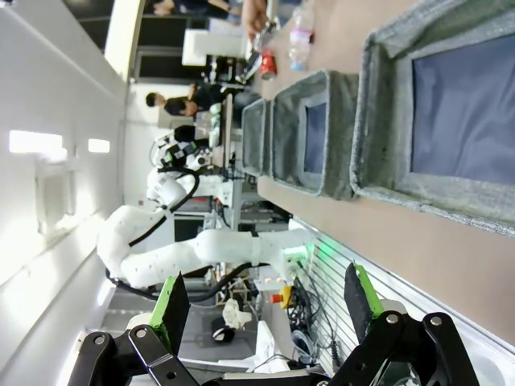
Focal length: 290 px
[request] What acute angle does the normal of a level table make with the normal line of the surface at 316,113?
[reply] approx. 4 degrees
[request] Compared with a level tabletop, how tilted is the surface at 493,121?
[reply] approx. 0 degrees
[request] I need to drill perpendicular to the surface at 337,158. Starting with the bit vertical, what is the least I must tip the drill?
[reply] approx. 81 degrees
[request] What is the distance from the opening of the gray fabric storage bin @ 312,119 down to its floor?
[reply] approx. 0.076 meters
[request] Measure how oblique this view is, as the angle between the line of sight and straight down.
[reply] approx. 76 degrees
